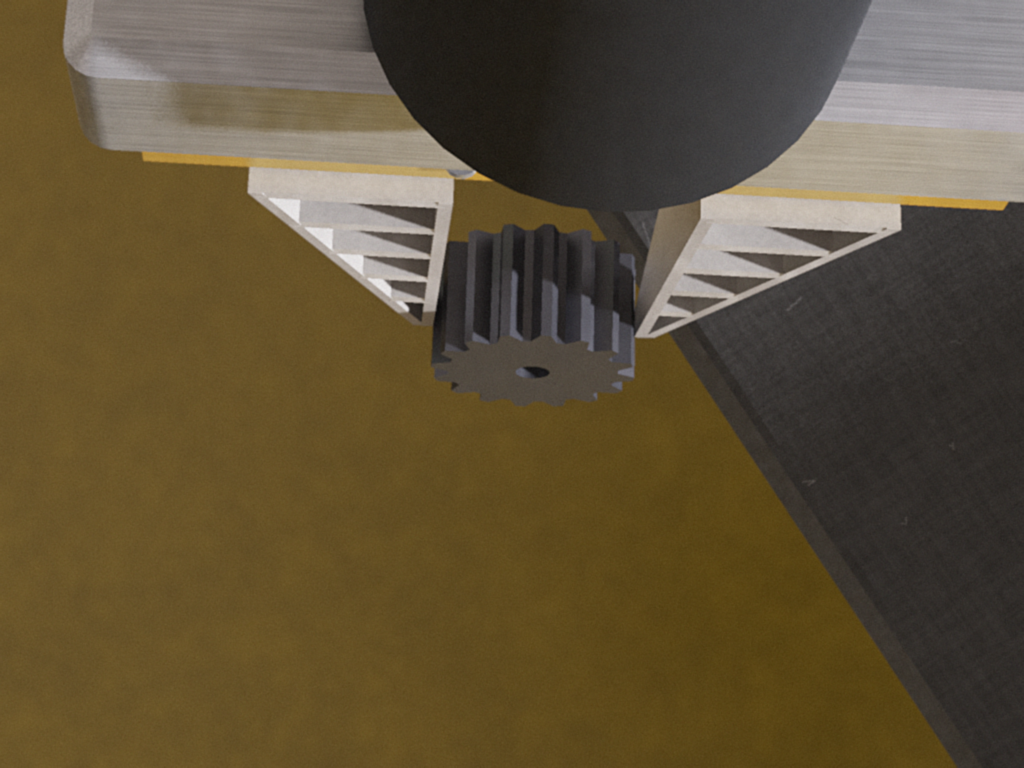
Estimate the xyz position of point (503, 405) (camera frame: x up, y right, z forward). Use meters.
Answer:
(-0.014, -0.005, 1.515)

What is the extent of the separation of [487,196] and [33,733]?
1.474 feet

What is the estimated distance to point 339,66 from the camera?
304mm

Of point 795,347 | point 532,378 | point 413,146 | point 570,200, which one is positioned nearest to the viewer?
point 570,200

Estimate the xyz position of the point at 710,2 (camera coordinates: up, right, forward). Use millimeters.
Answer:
(40, 21, 246)

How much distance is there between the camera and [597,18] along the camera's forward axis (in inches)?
9.84

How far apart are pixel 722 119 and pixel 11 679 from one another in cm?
126.7

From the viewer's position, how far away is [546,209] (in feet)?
5.057

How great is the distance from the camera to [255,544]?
149.5 centimetres

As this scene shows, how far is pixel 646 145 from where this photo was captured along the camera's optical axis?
0.277 meters

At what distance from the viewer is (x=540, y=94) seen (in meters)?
0.269

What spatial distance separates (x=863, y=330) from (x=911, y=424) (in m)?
0.026

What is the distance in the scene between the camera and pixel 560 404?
0.427m

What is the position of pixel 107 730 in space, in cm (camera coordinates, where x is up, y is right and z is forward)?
(-21.7, -25.3, 147.0)

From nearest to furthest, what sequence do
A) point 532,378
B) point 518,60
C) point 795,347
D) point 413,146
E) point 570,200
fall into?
point 518,60 < point 570,200 < point 413,146 < point 532,378 < point 795,347

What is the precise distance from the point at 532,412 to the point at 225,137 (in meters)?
1.197

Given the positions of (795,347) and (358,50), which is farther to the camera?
(795,347)

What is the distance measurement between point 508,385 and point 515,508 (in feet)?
3.564

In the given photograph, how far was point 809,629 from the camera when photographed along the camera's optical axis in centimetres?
148.9

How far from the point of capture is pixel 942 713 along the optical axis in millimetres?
558

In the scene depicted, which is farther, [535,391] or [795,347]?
[795,347]
